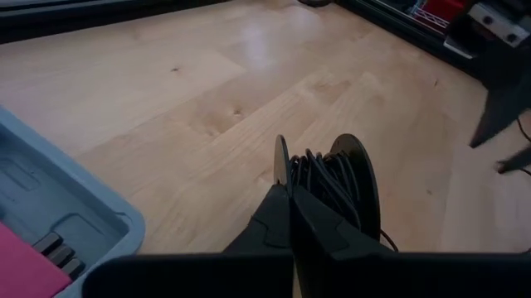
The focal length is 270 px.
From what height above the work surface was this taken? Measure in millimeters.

About 147 millimeters.

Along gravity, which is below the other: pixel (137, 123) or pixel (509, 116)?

Pixel (137, 123).

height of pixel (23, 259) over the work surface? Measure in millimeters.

About 21 millimeters.

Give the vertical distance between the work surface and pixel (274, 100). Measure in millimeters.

About 0 millimeters.

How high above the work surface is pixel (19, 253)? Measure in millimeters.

About 21 millimeters.

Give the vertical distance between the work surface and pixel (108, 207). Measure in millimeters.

About 27 millimeters.

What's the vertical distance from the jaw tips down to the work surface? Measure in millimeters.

About 60 millimeters.

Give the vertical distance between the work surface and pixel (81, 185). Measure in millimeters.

About 27 millimeters.

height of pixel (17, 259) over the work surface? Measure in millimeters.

About 21 millimeters.

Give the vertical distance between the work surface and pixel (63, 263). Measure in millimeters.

About 16 millimeters.

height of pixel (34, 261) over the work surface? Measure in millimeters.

About 21 millimeters.

